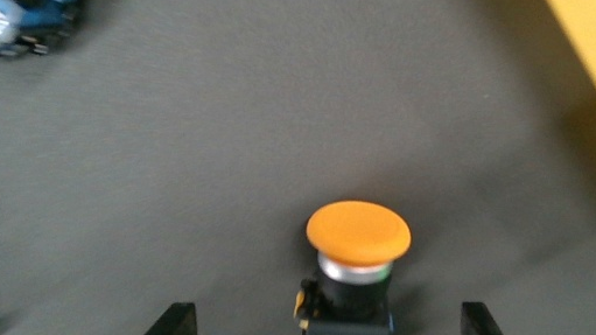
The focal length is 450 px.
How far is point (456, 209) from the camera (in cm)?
19.4
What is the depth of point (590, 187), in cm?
19.2
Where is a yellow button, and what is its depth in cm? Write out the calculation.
Position in the image: (358, 234)
Opposite edges: (307, 234), (409, 234)
Span in the image = 409 - 307 = 102 px
Actual span ≈ 4.0 cm
Depth = focal length · actual span / span in the image = 450 · 4.0 / 102 = 17.6 cm
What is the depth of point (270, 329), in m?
0.208
